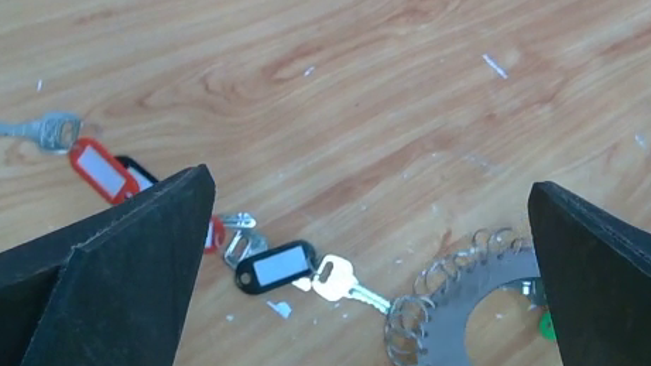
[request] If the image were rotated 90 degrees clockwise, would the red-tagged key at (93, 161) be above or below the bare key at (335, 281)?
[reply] above
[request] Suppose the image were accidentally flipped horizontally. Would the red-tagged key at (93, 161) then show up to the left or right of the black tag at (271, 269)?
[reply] right
